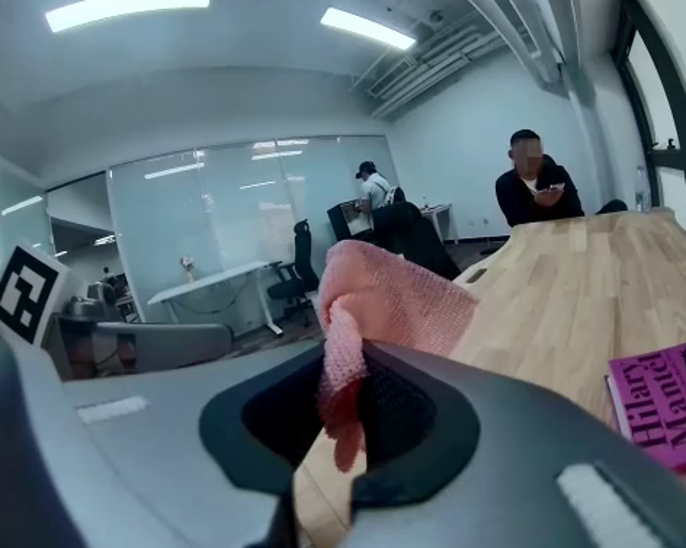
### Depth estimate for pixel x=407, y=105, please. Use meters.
3.063 meters

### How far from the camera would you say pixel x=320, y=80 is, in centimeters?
275.2 centimeters

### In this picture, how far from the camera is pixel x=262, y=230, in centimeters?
267.0 centimeters

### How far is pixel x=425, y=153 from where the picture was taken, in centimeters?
322.9 centimeters

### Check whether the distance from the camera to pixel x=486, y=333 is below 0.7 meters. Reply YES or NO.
YES

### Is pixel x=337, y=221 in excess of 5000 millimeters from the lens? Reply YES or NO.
NO

